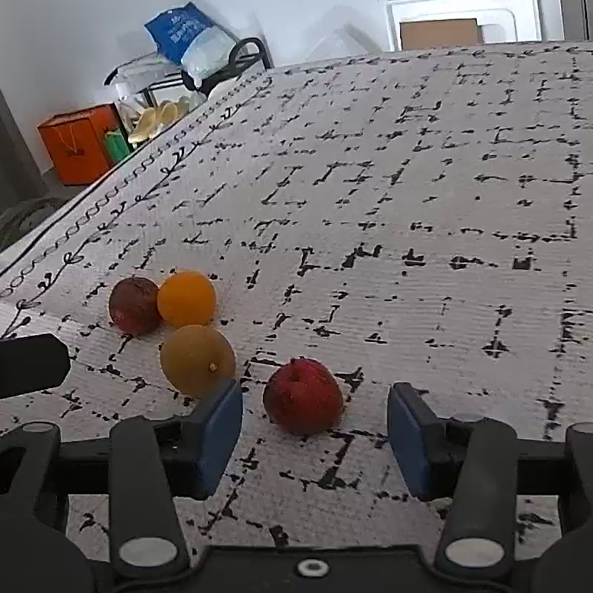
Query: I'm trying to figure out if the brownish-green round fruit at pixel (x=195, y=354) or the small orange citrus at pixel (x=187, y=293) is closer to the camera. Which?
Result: The brownish-green round fruit
